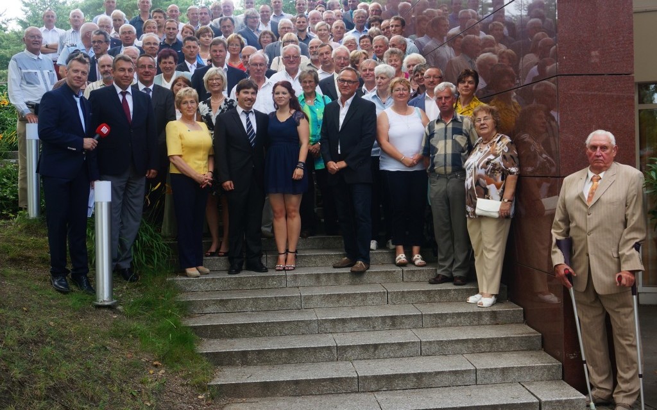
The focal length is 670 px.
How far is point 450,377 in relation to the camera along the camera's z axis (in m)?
5.82

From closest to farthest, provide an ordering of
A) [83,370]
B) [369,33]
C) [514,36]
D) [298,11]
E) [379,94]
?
[83,370] → [514,36] → [379,94] → [369,33] → [298,11]

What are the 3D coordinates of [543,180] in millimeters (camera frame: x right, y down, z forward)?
(1975, -221, 6188)

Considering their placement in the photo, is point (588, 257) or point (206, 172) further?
point (206, 172)

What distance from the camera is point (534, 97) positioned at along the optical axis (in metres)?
6.32

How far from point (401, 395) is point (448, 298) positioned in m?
1.66

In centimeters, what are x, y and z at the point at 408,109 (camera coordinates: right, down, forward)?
(91, -109, 768)

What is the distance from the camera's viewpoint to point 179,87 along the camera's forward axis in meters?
7.68

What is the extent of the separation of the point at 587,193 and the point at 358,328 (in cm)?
245

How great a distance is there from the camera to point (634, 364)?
5523mm

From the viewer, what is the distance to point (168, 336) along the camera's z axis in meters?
6.02

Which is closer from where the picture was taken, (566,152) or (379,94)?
(566,152)

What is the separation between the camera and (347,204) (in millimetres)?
7496

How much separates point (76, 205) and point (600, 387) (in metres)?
5.01

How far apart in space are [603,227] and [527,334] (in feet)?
4.59

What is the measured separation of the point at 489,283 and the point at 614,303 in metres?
1.43

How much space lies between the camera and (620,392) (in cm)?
559

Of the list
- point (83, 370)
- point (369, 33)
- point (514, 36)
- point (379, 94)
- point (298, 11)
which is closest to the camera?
point (83, 370)

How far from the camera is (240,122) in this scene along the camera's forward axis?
24.1 ft

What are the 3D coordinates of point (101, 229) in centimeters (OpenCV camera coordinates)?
(-210, 22, 622)

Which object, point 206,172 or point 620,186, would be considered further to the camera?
point 206,172

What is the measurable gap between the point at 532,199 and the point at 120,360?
3.96 m

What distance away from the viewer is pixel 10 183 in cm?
895
